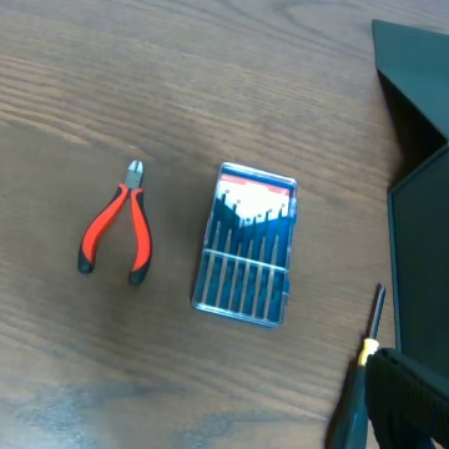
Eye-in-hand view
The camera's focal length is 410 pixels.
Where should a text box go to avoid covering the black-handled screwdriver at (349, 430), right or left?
left
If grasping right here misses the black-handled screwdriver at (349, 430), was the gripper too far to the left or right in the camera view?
left
